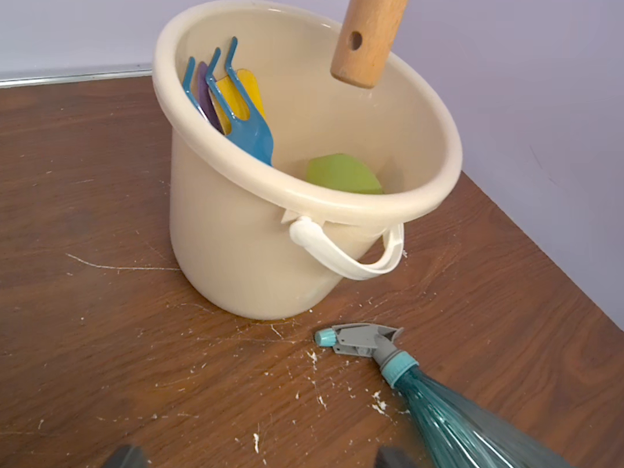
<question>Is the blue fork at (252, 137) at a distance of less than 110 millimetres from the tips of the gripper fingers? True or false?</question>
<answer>false</answer>
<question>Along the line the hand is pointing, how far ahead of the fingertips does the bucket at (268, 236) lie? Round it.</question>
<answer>16 centimetres</answer>
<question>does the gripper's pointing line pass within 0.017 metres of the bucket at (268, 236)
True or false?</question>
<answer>false</answer>
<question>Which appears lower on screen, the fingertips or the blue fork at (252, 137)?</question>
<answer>the fingertips</answer>
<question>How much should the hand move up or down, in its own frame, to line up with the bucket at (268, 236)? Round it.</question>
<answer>down by 3 centimetres</answer>
